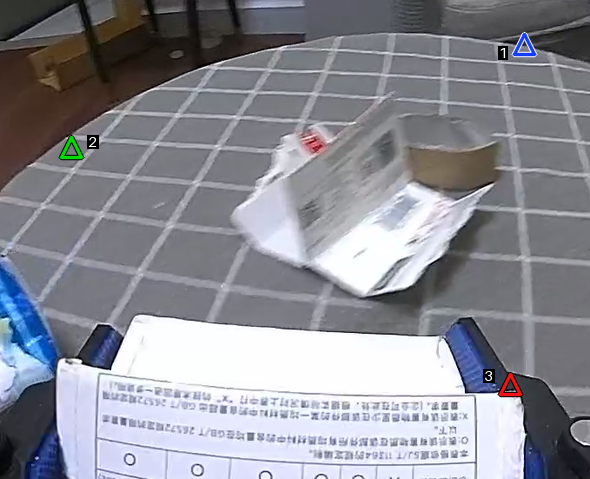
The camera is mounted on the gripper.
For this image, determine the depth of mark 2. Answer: Approx. 315 millimeters.
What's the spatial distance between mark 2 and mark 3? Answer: Approx. 300 millimeters.
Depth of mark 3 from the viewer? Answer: Approx. 92 millimeters.
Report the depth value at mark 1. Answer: Approx. 953 millimeters.
